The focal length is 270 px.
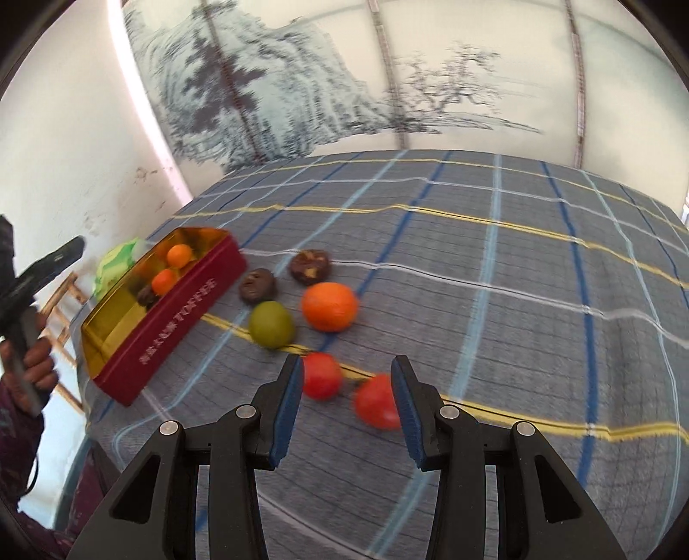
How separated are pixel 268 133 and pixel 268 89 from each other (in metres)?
0.158

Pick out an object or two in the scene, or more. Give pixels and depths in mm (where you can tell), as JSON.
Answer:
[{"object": "red tin", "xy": [172, 328], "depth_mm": 233}, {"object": "green fruit", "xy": [271, 323], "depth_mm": 195}, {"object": "wooden chair", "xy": [56, 297]}, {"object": "dark fruit", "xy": [147, 295], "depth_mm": 294}, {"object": "painted screen", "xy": [302, 86], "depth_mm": 589}, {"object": "cloth", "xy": [538, 302], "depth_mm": 183}]

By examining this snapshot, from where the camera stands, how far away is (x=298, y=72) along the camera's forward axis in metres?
0.554

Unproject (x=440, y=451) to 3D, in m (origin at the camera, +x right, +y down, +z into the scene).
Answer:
(0.027, 0.045, 0.061)

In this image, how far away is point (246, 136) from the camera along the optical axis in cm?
76.1

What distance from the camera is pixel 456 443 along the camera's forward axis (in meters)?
0.060

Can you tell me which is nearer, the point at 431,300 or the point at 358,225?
the point at 431,300

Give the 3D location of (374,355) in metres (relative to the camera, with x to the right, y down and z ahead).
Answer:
(0.021, 0.046, 0.188)

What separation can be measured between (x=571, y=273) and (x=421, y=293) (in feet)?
0.533

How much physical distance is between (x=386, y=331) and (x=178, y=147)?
120.2 cm

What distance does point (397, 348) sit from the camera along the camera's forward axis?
0.188 meters

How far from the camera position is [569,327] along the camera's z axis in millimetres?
157

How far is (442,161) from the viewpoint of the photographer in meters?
0.441

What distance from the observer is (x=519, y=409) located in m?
0.131

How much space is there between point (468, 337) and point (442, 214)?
18.0 cm

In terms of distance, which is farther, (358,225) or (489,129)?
(489,129)

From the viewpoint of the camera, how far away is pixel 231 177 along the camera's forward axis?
2.391 ft

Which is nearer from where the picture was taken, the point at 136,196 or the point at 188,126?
the point at 188,126
